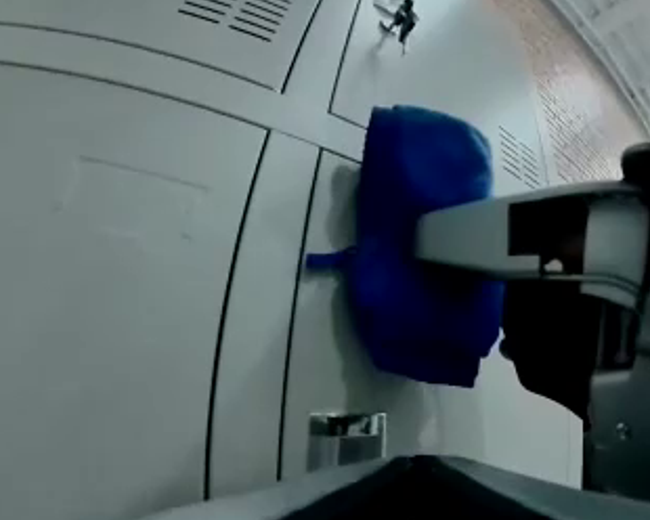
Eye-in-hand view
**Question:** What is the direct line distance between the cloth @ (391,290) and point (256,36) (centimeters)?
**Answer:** That's roughly 19.3 centimeters.

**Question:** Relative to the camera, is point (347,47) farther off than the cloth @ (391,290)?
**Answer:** yes

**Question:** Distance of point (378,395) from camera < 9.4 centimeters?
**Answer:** no

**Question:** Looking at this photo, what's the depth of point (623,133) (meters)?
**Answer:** I'd estimate 2.319 meters.

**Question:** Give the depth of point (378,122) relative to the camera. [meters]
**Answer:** It's roughly 0.158 meters from the lens.

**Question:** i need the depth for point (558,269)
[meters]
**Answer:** Close to 0.085 meters.

